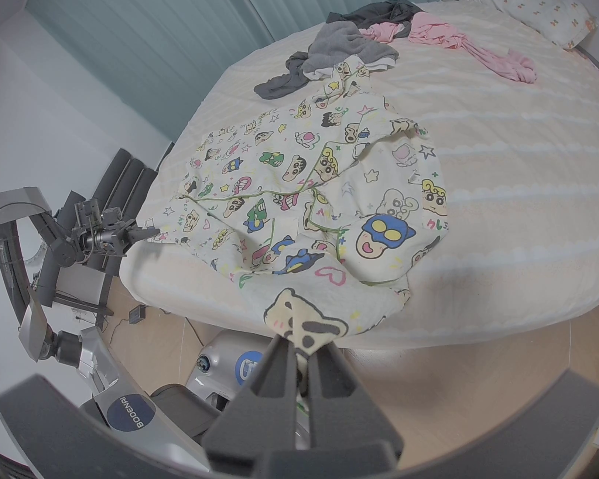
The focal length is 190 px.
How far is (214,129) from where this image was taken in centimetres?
54.1

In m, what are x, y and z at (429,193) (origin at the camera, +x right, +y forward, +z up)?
(0.153, 0.195, 0.051)

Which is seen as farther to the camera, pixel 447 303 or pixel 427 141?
pixel 427 141

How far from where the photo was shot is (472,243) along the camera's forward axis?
6.35 inches

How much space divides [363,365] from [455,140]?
1.943 feet

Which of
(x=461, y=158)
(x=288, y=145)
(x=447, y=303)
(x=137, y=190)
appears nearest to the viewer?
(x=447, y=303)

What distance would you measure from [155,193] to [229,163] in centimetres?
39.3

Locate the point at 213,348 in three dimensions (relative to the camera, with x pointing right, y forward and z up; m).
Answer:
(-0.227, 0.448, -0.294)

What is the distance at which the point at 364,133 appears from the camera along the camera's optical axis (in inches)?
9.67

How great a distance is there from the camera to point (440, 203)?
186 millimetres

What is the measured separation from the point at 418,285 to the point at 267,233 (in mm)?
194

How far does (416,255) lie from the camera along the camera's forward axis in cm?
17.2

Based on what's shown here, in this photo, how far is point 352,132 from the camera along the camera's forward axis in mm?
265

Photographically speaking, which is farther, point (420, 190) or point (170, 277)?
point (170, 277)

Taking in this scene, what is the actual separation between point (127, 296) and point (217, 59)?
2142 millimetres

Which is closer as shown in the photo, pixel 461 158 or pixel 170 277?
pixel 461 158

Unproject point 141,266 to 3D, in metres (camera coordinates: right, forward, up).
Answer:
(-0.417, 0.418, -0.080)

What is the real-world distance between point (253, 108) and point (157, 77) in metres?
1.754

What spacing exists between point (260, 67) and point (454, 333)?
1030 mm

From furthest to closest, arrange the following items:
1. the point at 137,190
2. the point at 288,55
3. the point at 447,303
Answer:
the point at 137,190
the point at 288,55
the point at 447,303

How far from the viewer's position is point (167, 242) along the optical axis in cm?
36.3

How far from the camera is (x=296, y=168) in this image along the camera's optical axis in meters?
0.297

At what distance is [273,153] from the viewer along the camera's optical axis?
346 millimetres
